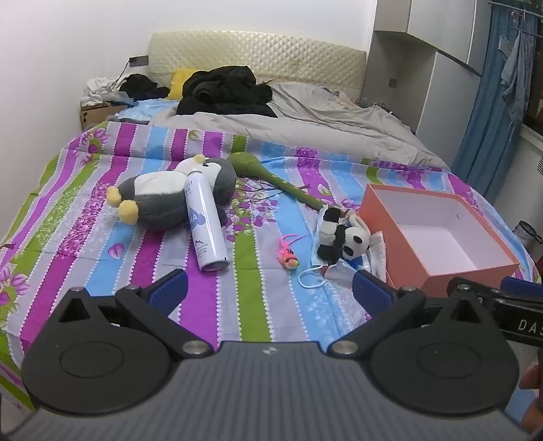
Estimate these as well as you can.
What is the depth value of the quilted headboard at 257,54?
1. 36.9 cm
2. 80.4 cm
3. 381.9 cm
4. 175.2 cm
4. 175.2 cm

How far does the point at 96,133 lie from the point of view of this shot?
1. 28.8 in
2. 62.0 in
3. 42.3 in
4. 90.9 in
1. 28.8 in

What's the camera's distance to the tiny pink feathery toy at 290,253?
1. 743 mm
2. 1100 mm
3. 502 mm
3. 502 mm

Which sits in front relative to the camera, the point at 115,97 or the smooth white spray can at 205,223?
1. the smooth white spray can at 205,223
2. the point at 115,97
1. the smooth white spray can at 205,223

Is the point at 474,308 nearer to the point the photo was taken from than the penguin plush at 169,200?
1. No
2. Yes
2. Yes

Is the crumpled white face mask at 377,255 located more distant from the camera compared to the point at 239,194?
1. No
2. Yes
1. No

